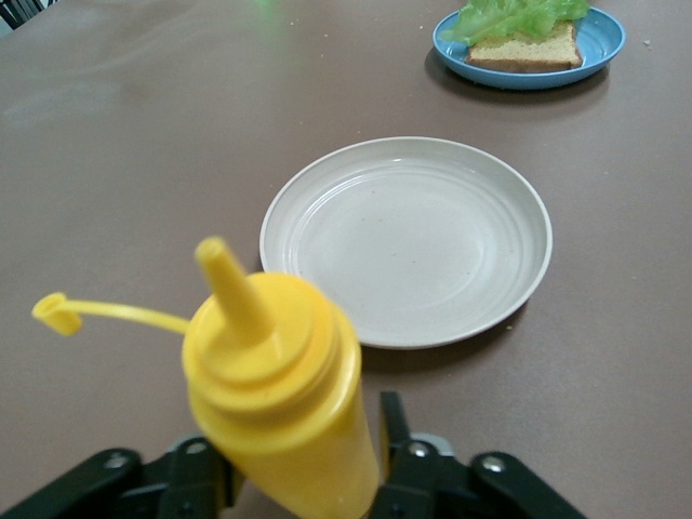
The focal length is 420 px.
How far is the yellow bottle at pixel <273, 350> from where the picture was taken, in cm? Roughly is fine. 10 centimeters
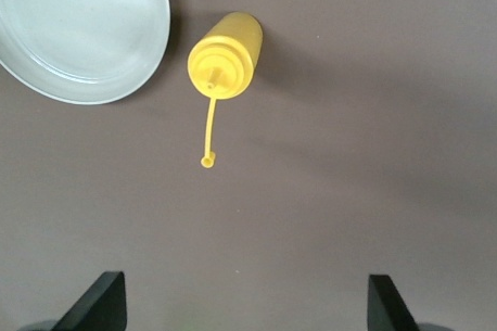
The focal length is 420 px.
How far is the yellow squeeze bottle at pixel <224, 59> from where the picture was taken, in cm? Roughly is fine. 29 centimeters
